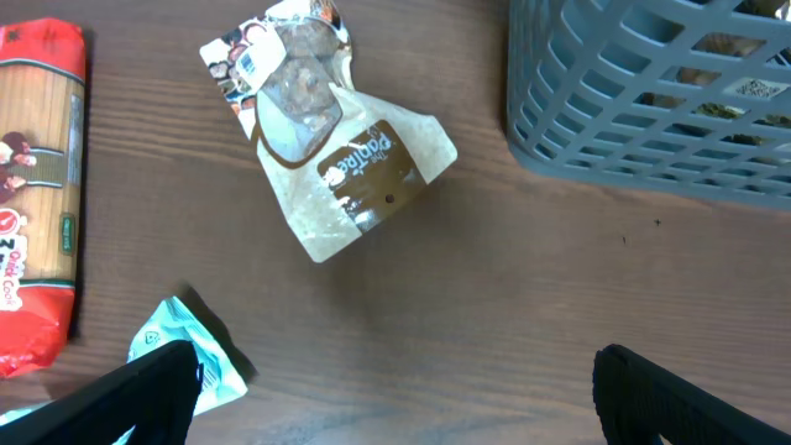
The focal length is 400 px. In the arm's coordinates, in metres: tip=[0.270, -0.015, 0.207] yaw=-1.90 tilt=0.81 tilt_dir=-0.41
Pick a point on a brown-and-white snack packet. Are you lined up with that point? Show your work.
Brown-and-white snack packet: at (352, 152)
Where the gripper would land, going straight down: (372, 368)
Gap right in the picture ≈ -0.021 m
Gap up in the picture ≈ 0.159 m
Picture right, in the arm's axes = (cos(yaw), sin(yaw)) = (cos(-1.90), sin(-1.90)) = (-0.323, -0.946)
Picture up, in the arm's axes = (-sin(yaw), cos(yaw)) = (0.946, -0.323)
Move = gap right × picture right + gap up × picture up = -0.021 × (-0.323, -0.946) + 0.159 × (0.946, -0.323) = (0.157, -0.031) m
New position = tip + move = (0.270, -0.015) + (0.157, -0.031) = (0.427, -0.046) m
Distance to move = √(0.157² + (-0.031)²) = 0.160 m
Lined up (within 0.02 m)? 0.160 ≥ 0.02, so no
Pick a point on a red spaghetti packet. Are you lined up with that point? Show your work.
Red spaghetti packet: at (42, 43)
Where the gripper would land, going straight down: (372, 368)
Gap right in the picture ≈ -0.281 m
Gap up in the picture ≈ 0.248 m
Picture right, in the arm's axes = (cos(yaw), sin(yaw)) = (cos(-1.90), sin(-1.90)) = (-0.323, -0.946)
Picture up, in the arm's axes = (-sin(yaw), cos(yaw)) = (0.946, -0.323)
Move = gap right × picture right + gap up × picture up = -0.281 × (-0.323, -0.946) + 0.248 × (0.946, -0.323) = (0.325, 0.186) m
New position = tip + move = (0.270, -0.015) + (0.325, 0.186) = (0.595, 0.171) m
Distance to move = √(0.325² + 0.186²) = 0.374 m
Lined up (within 0.02 m)? 0.374 ≥ 0.02, so no
